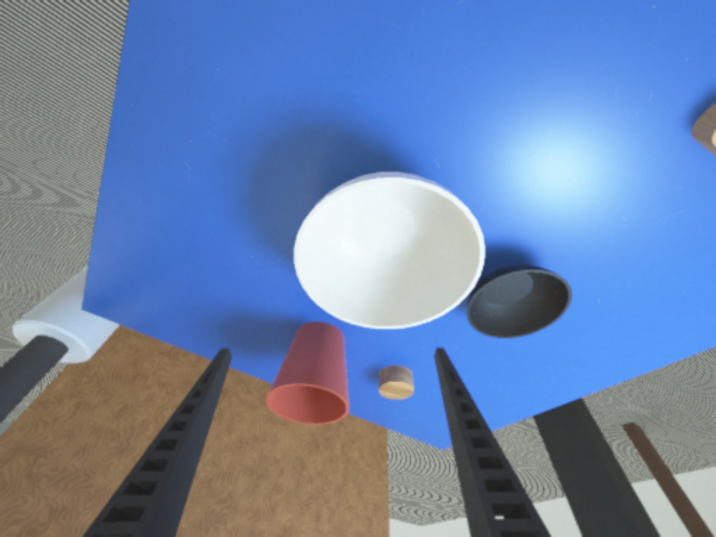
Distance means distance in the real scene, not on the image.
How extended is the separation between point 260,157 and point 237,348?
0.276 meters

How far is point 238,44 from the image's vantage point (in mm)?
189

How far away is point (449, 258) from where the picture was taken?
25.4cm

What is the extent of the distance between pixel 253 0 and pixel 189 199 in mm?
159

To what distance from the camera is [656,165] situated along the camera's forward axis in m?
0.223

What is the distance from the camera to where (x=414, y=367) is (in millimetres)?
407

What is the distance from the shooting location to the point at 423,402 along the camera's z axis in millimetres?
467

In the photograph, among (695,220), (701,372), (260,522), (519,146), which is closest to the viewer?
(519,146)

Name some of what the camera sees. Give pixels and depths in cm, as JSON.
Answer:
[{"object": "cup", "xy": [315, 368], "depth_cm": 29.6}, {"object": "cylinder", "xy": [396, 382], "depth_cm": 38.9}, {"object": "bowl", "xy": [389, 251], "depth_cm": 28.0}]

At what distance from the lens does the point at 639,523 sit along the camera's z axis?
140.9 centimetres

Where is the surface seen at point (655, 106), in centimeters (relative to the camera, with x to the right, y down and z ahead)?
(20.4, -11.1, 19.9)

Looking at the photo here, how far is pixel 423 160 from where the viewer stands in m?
0.229

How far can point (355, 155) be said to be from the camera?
0.754 feet

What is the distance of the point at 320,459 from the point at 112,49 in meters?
1.375

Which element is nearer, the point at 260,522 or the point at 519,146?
the point at 519,146

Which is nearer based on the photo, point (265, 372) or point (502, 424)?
point (265, 372)

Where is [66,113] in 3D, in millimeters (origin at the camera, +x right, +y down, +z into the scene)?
(-1086, -575, 1080)

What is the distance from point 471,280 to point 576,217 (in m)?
0.118
